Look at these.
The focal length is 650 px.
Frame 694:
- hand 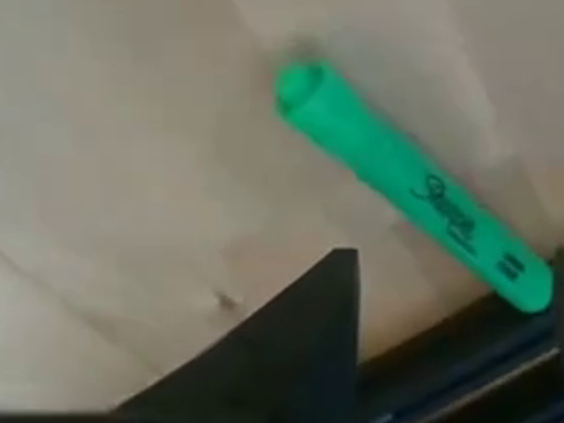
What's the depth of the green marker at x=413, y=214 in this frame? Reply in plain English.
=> Estimated at 194 mm.
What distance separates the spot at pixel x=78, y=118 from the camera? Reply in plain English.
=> 172 mm.
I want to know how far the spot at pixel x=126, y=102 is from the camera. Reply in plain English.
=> Close to 171 mm.
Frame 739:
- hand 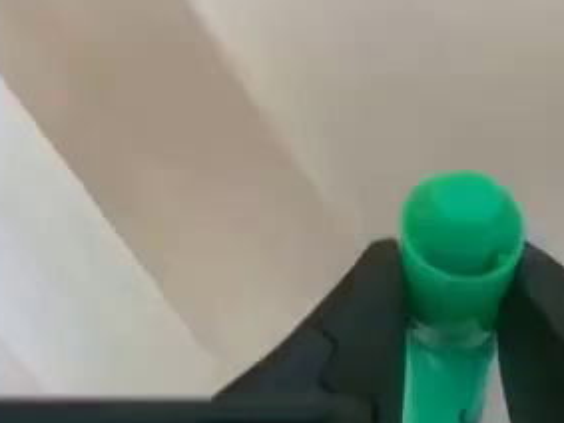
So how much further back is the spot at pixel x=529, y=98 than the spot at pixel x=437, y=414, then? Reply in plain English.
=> Roughly 37 mm farther from the camera.
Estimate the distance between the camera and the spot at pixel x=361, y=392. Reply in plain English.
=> Roughly 63 mm from the viewpoint.
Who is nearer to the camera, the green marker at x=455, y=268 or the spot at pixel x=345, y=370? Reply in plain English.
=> The spot at pixel x=345, y=370 is closest.
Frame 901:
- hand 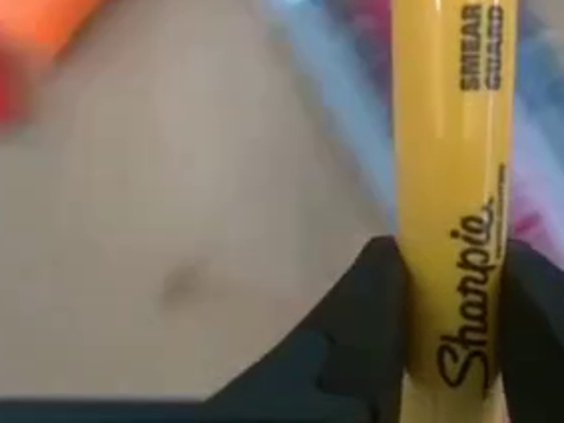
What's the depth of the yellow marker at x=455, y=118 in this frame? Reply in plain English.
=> Roughly 87 mm.
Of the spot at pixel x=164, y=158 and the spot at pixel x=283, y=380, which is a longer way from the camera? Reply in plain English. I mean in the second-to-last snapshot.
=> the spot at pixel x=164, y=158
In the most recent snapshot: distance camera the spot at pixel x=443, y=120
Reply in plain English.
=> About 88 mm from the camera.
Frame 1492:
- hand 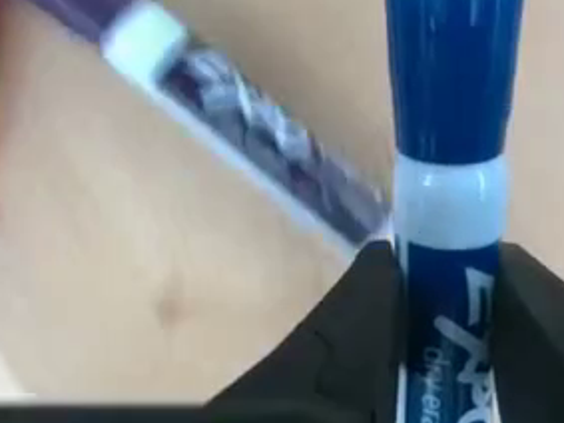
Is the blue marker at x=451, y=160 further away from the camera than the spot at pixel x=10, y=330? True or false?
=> False.
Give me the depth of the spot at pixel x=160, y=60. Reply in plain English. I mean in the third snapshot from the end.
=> The spot at pixel x=160, y=60 sits about 155 mm away.
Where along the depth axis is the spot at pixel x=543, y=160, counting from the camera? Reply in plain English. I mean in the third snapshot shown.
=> The spot at pixel x=543, y=160 sits about 158 mm away.
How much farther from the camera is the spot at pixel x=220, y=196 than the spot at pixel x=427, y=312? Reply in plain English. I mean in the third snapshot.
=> The spot at pixel x=220, y=196 is 75 mm farther back.
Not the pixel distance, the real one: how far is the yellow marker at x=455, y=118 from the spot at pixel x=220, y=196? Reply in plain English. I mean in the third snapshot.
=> It's about 92 mm.
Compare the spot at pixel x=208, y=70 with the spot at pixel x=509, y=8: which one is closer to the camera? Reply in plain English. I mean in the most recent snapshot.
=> I'd say the spot at pixel x=509, y=8.
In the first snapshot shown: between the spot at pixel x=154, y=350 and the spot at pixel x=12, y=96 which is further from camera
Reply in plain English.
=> It would be the spot at pixel x=154, y=350.
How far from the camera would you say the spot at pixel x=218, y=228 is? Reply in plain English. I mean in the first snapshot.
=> The camera is 199 mm from the spot at pixel x=218, y=228.
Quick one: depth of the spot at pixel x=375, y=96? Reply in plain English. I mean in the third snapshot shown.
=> 156 mm, roughly.
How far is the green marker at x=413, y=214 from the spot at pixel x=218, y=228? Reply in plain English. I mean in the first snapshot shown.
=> I'd say 59 mm.
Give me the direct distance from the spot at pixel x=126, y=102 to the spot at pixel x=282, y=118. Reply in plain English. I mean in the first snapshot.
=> About 40 mm apart.
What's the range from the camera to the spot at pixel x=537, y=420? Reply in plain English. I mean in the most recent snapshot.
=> 78 mm.
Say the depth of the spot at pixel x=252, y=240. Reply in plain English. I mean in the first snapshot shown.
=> Close to 204 mm.
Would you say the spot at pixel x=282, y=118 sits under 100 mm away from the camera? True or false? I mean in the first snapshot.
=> False.
